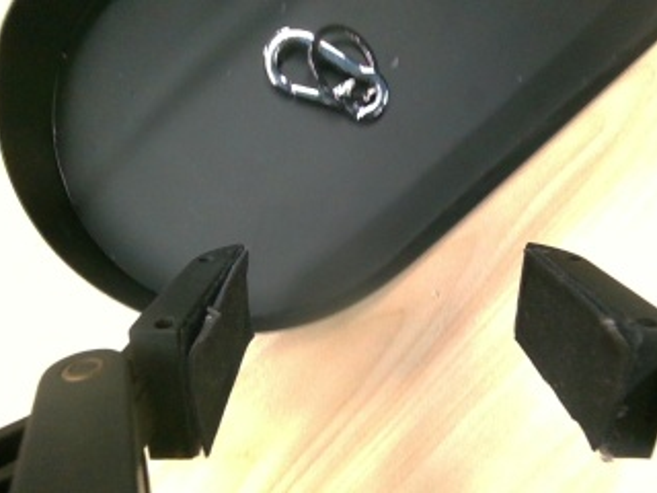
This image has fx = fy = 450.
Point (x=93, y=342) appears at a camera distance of 17.2 centimeters.
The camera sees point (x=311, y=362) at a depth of 17.5 centimeters.
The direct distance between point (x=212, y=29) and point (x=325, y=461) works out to 17.3 centimeters.
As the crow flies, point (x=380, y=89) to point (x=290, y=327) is 9.8 centimeters.
